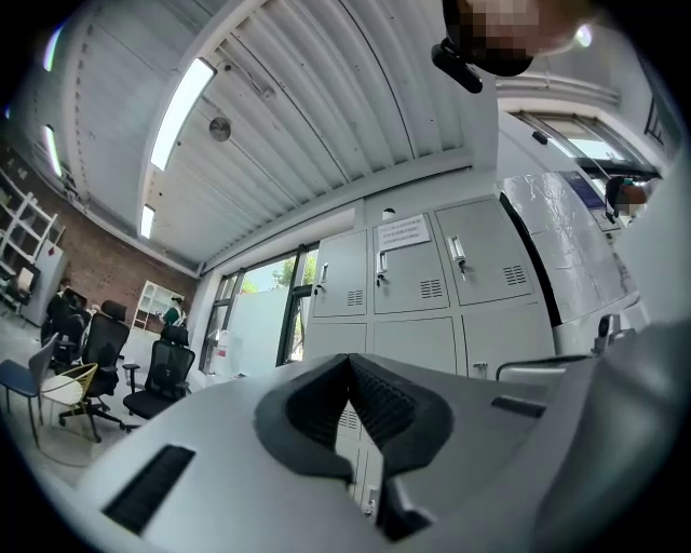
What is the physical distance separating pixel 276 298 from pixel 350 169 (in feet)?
5.903

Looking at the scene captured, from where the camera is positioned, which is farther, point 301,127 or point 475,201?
point 301,127

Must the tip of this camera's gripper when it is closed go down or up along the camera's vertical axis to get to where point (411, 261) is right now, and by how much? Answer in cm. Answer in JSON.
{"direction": "up", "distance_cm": 10.6}

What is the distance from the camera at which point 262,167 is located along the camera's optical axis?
1.438 meters

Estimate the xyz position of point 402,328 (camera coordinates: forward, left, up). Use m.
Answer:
(0.512, -0.187, -0.178)

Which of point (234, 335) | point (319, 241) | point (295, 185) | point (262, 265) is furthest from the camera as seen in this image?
point (262, 265)

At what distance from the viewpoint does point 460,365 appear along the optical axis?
37.8cm

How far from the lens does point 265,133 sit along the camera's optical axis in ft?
3.642

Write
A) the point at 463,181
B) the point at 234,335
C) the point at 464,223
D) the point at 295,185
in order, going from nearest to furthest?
the point at 464,223 → the point at 463,181 → the point at 234,335 → the point at 295,185

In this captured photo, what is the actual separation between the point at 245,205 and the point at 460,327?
99.55 inches

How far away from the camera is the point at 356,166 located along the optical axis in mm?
1453

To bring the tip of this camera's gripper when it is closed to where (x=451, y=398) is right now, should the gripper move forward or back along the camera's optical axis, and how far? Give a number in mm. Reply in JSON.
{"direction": "back", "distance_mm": 64}

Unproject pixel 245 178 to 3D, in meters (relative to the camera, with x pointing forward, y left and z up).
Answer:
(1.539, 1.153, 1.117)

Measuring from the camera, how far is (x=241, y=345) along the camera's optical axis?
1.311 m

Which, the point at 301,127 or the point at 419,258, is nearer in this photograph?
the point at 419,258

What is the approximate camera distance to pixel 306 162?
1414mm

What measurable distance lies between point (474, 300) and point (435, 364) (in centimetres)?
23.1

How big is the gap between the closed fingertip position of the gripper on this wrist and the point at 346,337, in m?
0.518

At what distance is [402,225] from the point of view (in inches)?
26.91

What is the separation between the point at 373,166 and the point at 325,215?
28.43 inches

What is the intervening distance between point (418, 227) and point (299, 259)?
1.711 metres

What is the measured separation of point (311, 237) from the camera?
202.2 cm

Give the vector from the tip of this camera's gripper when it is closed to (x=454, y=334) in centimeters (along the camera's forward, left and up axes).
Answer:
(31.7, -32.1, -12.5)

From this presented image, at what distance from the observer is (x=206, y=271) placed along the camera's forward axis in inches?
133.29

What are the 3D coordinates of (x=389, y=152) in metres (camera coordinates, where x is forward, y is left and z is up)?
(1.283, -0.404, 1.148)

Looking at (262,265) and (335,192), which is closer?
(335,192)

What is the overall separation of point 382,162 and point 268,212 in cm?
158.9
